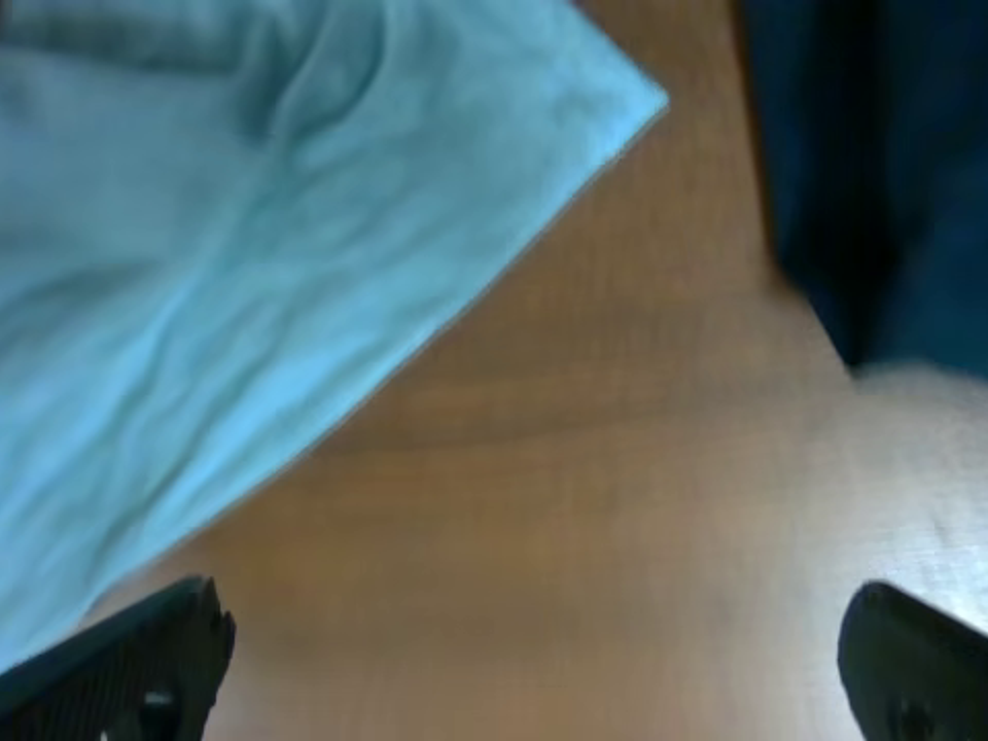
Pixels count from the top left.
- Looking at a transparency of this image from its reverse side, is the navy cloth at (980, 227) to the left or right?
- Left
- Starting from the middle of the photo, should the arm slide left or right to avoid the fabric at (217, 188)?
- Right
